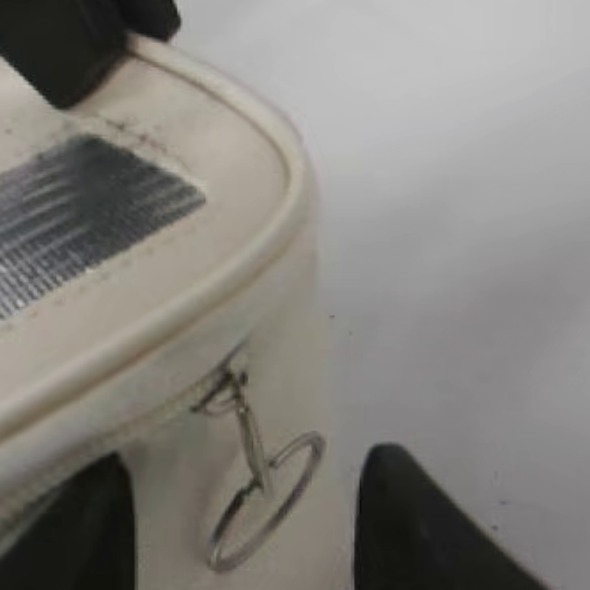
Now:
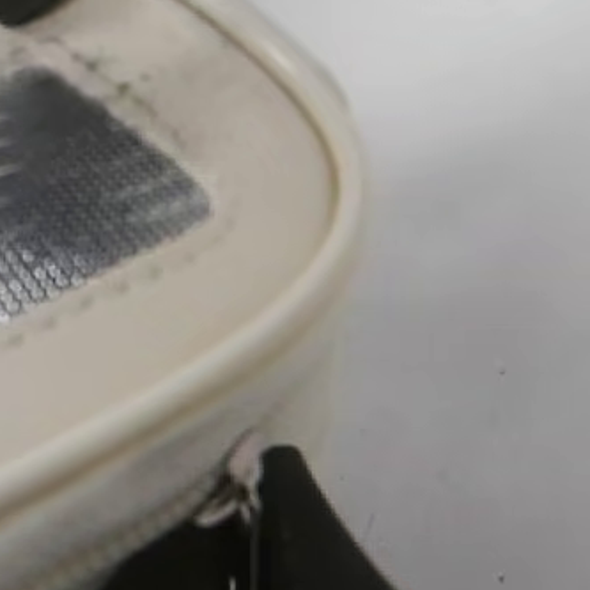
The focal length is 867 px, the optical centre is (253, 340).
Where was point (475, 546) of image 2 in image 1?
[478, 509]
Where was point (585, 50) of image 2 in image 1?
[526, 91]
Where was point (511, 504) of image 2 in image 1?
[504, 470]
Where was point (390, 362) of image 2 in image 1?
[388, 368]
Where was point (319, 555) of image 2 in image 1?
on the gripper
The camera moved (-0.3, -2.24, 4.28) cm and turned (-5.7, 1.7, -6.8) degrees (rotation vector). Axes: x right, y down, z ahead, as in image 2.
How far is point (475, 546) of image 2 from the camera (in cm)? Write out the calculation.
Same point in image 1: (478, 509)
Lens distortion: small
With the camera's turn undone = (478, 509) rotated by (5.7, -1.7, 6.8) degrees = (432, 443)
Shift in y = 443 − 546 = -103 px
Pixels from centre = 443 − 340 = 103 px
Depth = (focal length × move down − pixels from centre × move ahead) ÷ shift = (867 × (-2.24) − 103 × 4.28) ÷ (-103) = (-1942.08 − 440.84) ÷ (-103) = -2382.92 ÷ (-103) = 23.1 cm
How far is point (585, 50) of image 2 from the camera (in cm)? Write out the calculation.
Same point in image 1: (526, 91)
Lens distortion: small
With the camera's turn undone = (526, 91) rotated by (5.7, -1.7, 6.8) degrees = (540, 32)
Shift in x = 540 − 585 = -45 px
Pixels from centre = 540 − 253 = 287 px
Depth = (focal length × move right − pixels from centre × move ahead) ÷ shift = (867 × (-0.3) − 287 × 4.28) ÷ (-45) = (-260.1 − 1228.36) ÷ (-45) = -1488.46 ÷ (-45) = 33.1 cm
